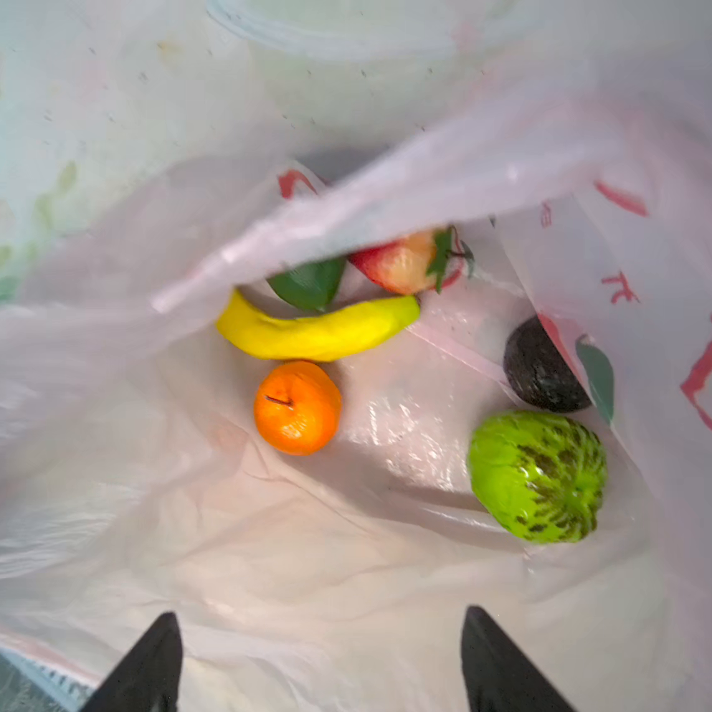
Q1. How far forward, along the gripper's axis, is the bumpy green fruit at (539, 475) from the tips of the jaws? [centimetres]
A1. Roughly 12 centimetres.

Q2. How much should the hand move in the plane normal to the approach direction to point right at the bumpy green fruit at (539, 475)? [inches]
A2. Right by 5 inches, then down by 2 inches.

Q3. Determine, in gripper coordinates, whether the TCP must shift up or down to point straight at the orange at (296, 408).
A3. Down.

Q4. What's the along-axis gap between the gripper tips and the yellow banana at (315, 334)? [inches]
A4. Roughly 8 inches.

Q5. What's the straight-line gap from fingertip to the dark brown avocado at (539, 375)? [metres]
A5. Roughly 0.22 metres.

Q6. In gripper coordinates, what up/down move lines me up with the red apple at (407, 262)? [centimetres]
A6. Up by 3 centimetres.

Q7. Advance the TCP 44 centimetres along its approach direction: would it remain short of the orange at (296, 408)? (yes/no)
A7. No.

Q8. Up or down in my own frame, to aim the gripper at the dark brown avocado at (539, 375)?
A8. Down.

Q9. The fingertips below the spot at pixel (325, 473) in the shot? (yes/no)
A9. Yes.

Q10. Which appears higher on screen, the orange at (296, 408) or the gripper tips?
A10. The orange at (296, 408).

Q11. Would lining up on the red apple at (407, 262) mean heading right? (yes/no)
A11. Yes.

